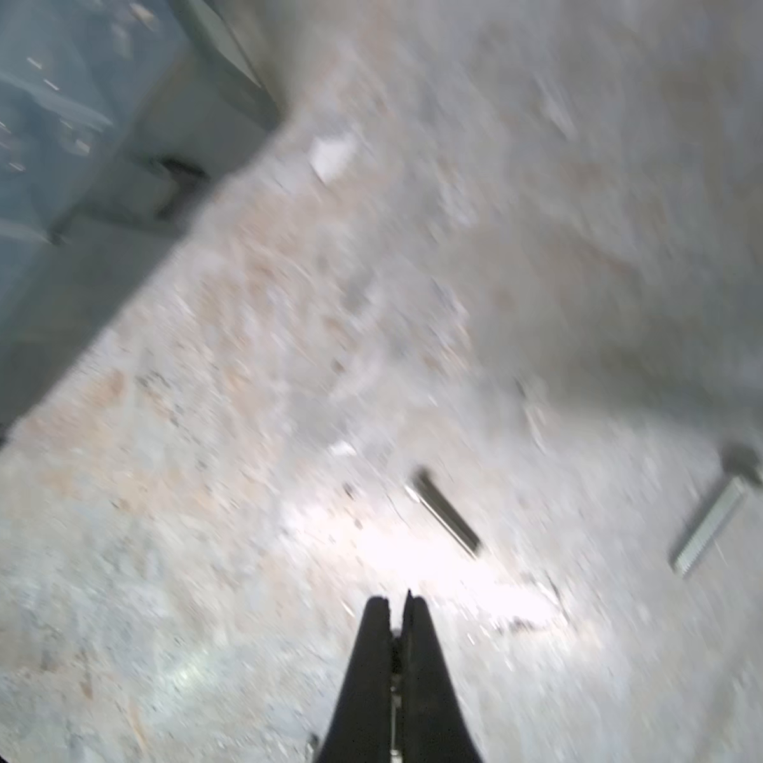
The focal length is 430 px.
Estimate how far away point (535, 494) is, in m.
0.15
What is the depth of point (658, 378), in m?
0.14
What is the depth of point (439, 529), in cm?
16.8
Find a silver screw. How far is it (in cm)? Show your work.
Position in the image: (739, 481)
Opposite edges: (700, 559), (753, 453)
Apparent size = √((753 − 700)² + (559 − 453)²) = 119 px
Physical size ≈ 3.5 cm
Depth = focal length × physical size ÷ apparent size = 430 × 3.5 ÷ 119 = 12.6 cm
